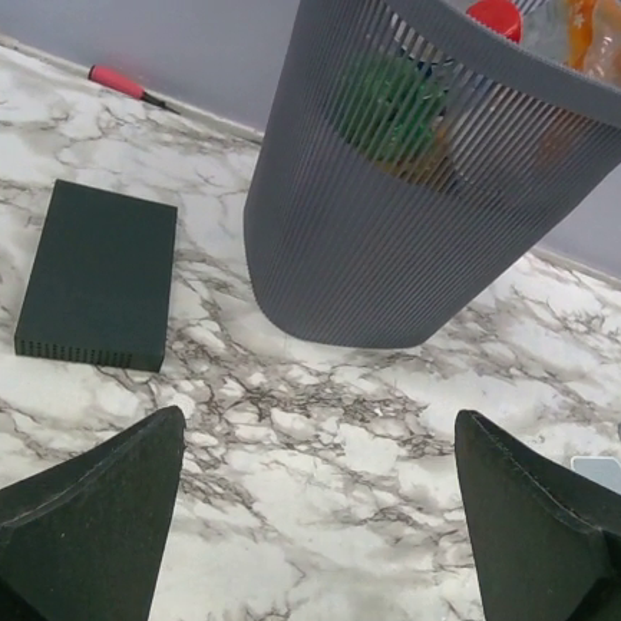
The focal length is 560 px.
In this shot, the vertical image direction of the bin @ (x=405, y=185) with respect to the bottle @ (x=595, y=36) is down.
In image coordinates, the gripper lies on the following side of the bin @ (x=405, y=185): left.
compared to the bin @ (x=405, y=185), the bottle @ (x=595, y=36) is more to the right in this shot.
